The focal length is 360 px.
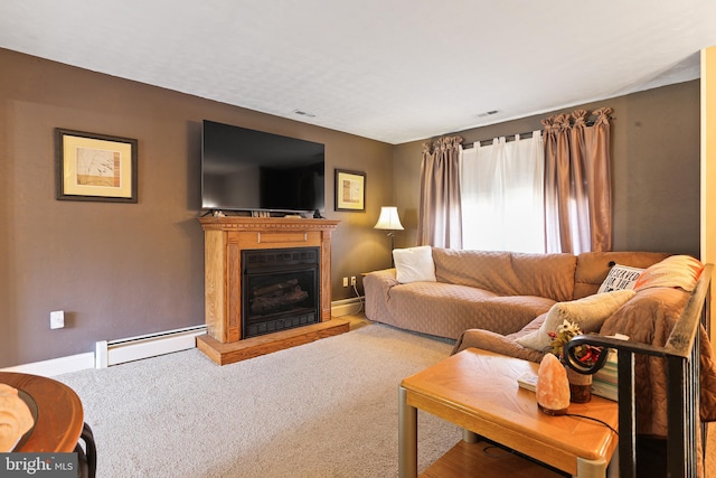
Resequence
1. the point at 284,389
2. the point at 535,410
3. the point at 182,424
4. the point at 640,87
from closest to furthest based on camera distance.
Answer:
the point at 535,410 → the point at 182,424 → the point at 284,389 → the point at 640,87

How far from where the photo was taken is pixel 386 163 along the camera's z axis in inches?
208

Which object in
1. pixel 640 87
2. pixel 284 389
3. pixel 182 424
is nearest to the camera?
pixel 182 424

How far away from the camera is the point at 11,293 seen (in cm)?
256

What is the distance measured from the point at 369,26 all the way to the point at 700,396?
2412 millimetres

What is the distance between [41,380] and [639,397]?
1.96 metres

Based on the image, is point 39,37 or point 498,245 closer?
point 39,37

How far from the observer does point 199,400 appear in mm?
2348

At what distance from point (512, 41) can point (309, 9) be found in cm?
136

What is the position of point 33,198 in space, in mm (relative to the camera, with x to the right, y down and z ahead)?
(-2405, -298, 2637)

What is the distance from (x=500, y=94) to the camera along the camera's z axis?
3.34 m

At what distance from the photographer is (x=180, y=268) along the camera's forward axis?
3336 millimetres

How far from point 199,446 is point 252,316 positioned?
1.63 meters

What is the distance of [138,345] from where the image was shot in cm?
305

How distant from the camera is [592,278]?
3.27 metres

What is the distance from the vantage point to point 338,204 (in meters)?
4.61

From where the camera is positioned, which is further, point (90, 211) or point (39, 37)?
point (90, 211)

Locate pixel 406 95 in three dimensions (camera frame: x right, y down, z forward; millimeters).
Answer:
(462, -1359, 3381)

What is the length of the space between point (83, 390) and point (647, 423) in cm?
321

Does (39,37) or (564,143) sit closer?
(39,37)

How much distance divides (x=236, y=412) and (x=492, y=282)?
111 inches

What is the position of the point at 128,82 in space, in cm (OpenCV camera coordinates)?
(-194, -132, 301)

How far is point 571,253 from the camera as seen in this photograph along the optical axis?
3.59 metres
